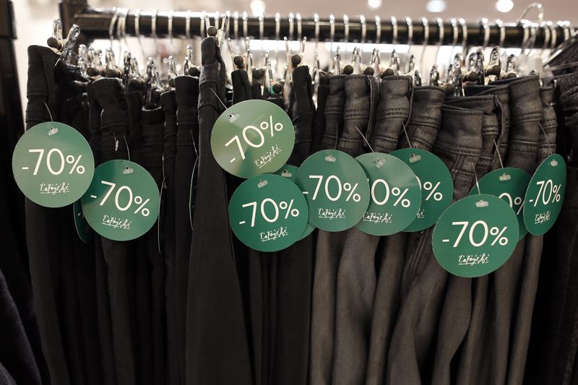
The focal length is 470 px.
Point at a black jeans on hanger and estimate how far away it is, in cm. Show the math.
Pixel: (183, 201)
Edge pixels: (181, 381), (186, 76)
Size in pixels = √((186 − 181)² + (381 − 76)²) = 305 px
Real size ≈ 36.5 cm
Distance from the camera = focal length × real size ÷ size in pixels = 470 × 36.5 ÷ 305 = 56.2 cm
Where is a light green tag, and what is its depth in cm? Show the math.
Pixel: (475, 235)
Edge pixels: (439, 264), (511, 207)
Size in pixels = √((511 − 439)² + (264 − 207)²) = 92 px
Real size ≈ 10.8 cm
Distance from the camera = focal length × real size ÷ size in pixels = 470 × 10.8 ÷ 92 = 55.2 cm
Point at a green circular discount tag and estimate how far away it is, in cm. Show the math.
Pixel: (252, 138)
Edge pixels: (212, 151), (292, 125)
Size in pixels = √((292 − 212)² + (151 − 125)²) = 84 px
Real size ≈ 9.9 cm
Distance from the camera = focal length × real size ÷ size in pixels = 470 × 9.9 ÷ 84 = 55.4 cm
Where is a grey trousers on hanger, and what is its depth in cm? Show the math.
Pixel: (423, 258)
Edge pixels: (403, 381), (466, 110)
Size in pixels = √((466 − 403)² + (381 − 110)²) = 278 px
Real size ≈ 33.6 cm
Distance from the camera = focal length × real size ÷ size in pixels = 470 × 33.6 ÷ 278 = 56.8 cm
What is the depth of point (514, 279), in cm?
59.6
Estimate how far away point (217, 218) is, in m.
0.523
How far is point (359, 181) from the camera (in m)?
0.567
